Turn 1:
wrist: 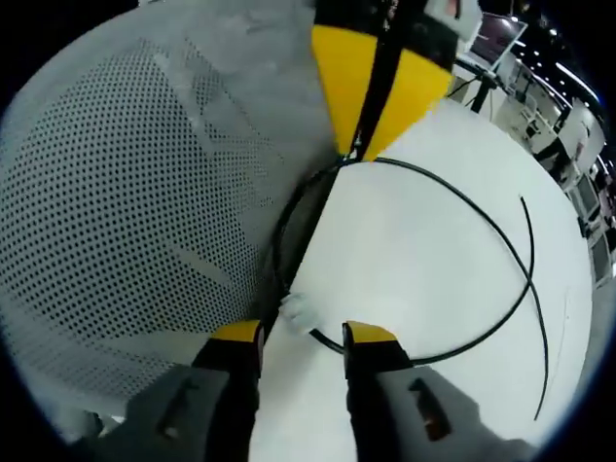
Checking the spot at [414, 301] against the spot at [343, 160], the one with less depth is the spot at [414, 301].
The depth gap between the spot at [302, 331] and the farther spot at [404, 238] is 4.3 cm.
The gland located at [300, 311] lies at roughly 14.8 cm from the camera.
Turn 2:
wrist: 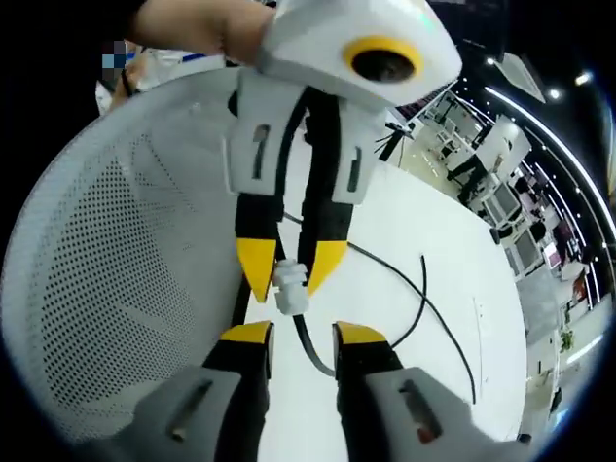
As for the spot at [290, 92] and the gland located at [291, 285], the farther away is the gland located at [291, 285].
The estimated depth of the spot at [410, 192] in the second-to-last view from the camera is 21.1 cm.
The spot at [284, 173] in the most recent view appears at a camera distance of 10.1 cm.
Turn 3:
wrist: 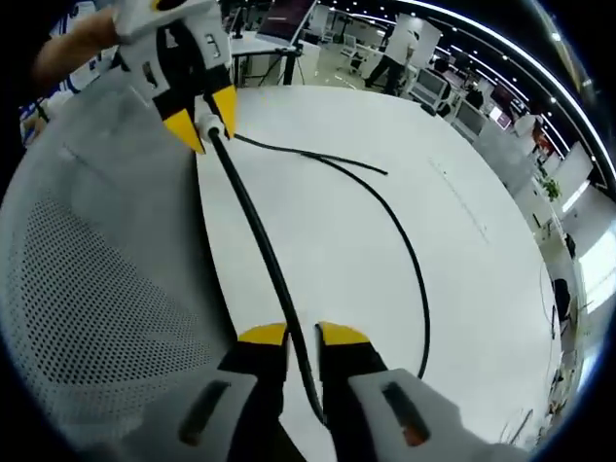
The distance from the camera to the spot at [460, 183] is 47.7 cm.
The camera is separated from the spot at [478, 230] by 38.7 cm.
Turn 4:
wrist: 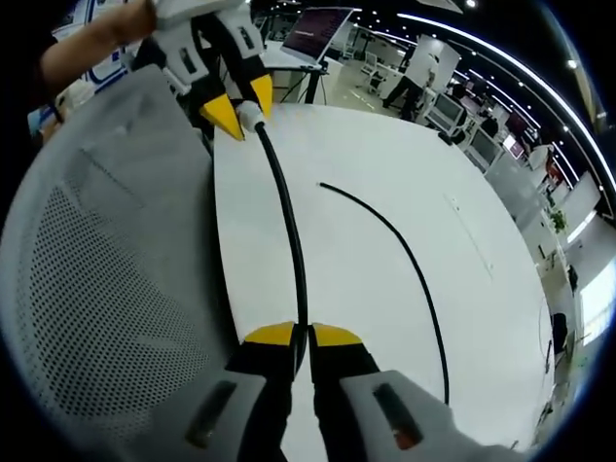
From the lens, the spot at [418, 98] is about 257.7 cm away.
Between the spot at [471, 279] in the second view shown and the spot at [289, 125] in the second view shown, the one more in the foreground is the spot at [289, 125] in the second view shown.
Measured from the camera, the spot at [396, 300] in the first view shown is 15.9 cm away.
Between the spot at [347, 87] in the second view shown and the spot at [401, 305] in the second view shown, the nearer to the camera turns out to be the spot at [347, 87] in the second view shown.
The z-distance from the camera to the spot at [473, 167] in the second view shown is 260.4 cm.
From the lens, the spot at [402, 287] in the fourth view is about 29.4 cm away.
